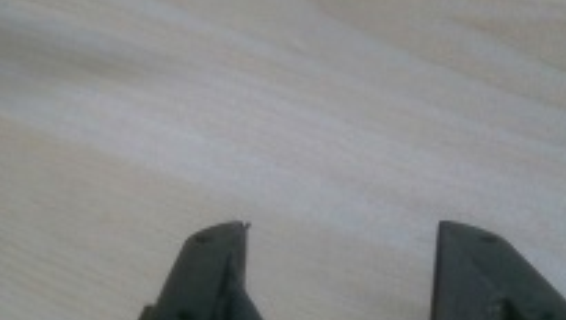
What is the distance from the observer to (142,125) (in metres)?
0.168

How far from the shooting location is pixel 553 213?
13.2 cm

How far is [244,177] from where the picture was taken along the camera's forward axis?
15.4 cm

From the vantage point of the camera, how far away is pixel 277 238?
146 mm

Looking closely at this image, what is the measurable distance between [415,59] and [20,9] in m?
0.125

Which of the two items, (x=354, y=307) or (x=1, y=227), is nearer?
(x=354, y=307)

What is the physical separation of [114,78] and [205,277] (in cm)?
10.8

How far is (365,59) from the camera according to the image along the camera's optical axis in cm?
15.8

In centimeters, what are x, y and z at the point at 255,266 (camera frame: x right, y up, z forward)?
(-0.7, -2.6, 14.4)

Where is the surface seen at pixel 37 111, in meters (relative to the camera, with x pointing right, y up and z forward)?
(-0.072, 0.014, 0.179)

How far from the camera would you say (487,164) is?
0.458ft

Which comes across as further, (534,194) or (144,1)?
(144,1)

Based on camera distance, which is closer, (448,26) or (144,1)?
(448,26)

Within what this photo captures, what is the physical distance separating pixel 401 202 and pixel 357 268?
1.9cm

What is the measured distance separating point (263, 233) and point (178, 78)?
53mm

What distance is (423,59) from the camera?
15.4 centimetres

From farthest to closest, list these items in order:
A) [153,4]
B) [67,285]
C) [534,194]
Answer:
1. [153,4]
2. [67,285]
3. [534,194]

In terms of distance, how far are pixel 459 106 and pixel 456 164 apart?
0.015 m

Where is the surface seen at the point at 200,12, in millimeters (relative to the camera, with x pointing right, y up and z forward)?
(-24, 42, 177)

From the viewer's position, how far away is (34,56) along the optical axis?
0.187m

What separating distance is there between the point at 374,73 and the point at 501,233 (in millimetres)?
51

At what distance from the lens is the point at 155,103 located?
0.169 metres

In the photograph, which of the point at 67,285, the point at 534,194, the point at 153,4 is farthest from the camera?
the point at 153,4
